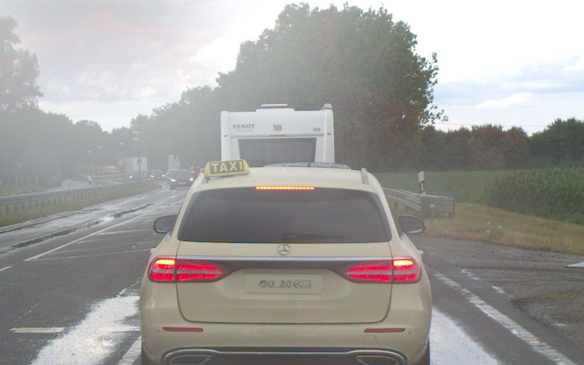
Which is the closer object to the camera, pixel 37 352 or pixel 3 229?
pixel 37 352

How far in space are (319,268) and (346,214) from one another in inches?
13.8

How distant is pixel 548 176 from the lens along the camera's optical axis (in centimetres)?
7185

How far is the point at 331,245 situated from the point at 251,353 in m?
0.78

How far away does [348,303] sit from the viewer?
9912 millimetres

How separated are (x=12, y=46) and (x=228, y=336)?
54.2m

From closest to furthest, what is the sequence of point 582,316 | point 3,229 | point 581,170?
1. point 582,316
2. point 3,229
3. point 581,170

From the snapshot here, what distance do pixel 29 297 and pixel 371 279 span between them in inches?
413

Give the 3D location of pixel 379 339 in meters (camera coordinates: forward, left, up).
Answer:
(9.87, -0.50, -0.90)

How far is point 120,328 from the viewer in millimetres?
9766

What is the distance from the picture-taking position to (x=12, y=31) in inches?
2555

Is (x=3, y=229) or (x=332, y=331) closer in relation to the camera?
(x=332, y=331)

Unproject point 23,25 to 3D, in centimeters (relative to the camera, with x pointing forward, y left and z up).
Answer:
(6537, 1032, 598)

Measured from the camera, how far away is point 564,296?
19.1 metres

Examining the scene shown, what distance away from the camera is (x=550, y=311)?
17654 millimetres

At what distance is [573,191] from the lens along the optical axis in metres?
60.3

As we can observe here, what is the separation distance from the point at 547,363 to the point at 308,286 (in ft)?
10.3

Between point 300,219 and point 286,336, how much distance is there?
69 cm

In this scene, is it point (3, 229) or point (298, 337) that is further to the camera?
point (3, 229)

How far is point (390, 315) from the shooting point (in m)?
9.96

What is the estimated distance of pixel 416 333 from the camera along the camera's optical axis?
9924 mm

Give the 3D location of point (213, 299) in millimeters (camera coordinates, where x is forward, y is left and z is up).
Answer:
(9958, 457, -674)

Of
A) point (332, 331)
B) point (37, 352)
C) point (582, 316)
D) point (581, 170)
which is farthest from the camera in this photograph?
point (581, 170)
